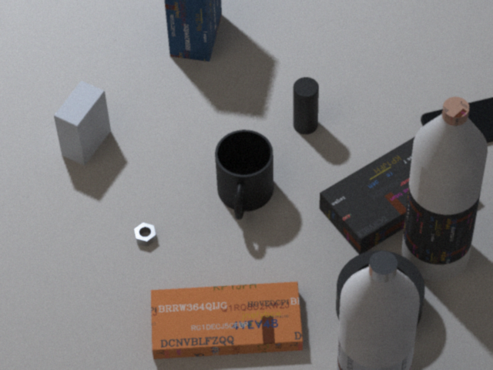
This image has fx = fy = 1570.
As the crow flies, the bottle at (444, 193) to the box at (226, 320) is 0.3 m.
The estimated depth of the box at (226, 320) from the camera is 2.0 m.
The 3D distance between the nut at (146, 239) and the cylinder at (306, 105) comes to 0.3 m.
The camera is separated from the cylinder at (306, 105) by 2.1 m.
